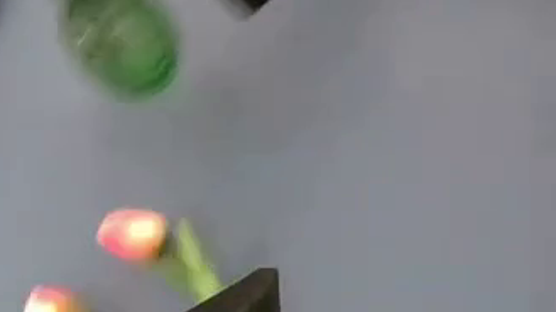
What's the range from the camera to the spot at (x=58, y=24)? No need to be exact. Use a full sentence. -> The z-distance from the camera to the spot at (x=58, y=24) is 57 cm.
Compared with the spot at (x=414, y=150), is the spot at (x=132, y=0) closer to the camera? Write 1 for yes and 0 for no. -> 1
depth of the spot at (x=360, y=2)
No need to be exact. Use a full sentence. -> In this image, the depth of the spot at (x=360, y=2) is roughly 56 cm.
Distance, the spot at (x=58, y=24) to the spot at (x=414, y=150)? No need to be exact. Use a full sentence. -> The 3D distance between the spot at (x=58, y=24) and the spot at (x=414, y=150) comes to 36 cm.
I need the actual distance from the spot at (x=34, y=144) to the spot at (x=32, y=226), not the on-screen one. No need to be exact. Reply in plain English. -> Straight-line distance, the spot at (x=34, y=144) to the spot at (x=32, y=226): 8 cm.
